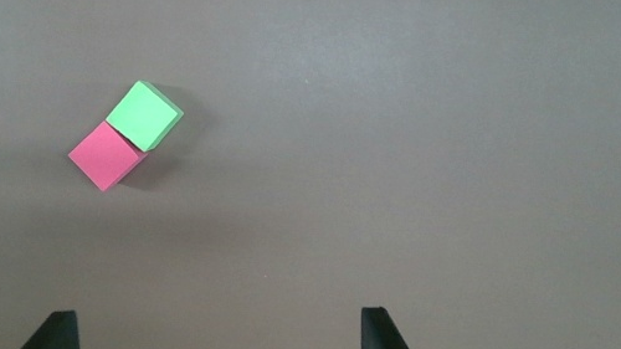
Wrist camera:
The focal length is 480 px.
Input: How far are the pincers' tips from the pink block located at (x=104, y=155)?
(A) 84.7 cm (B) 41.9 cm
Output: B
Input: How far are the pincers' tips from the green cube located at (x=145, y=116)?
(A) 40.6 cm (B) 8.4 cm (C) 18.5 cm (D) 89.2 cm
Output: A
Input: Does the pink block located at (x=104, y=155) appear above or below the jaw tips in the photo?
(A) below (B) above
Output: B
